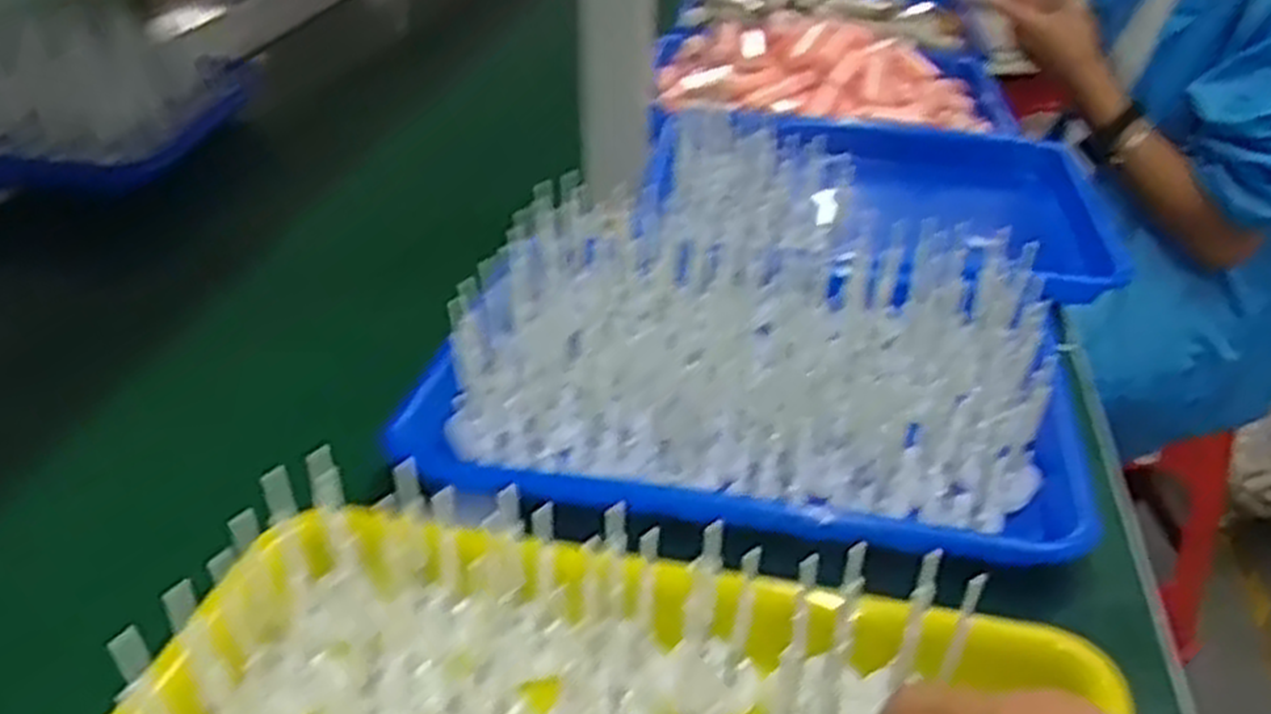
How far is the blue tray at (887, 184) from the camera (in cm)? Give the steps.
Edges: (384, 427), (1100, 521)
Physical size ~ 41.5 cm
Size in pixels = sqrt((1100 - 384)**2 + (521 - 427)**2) = 722 px
Focal length ~ 1050 px
Distance = focal length * physical size / size in pixels = 1050 * 41.5 / 722 = 60.4 cm
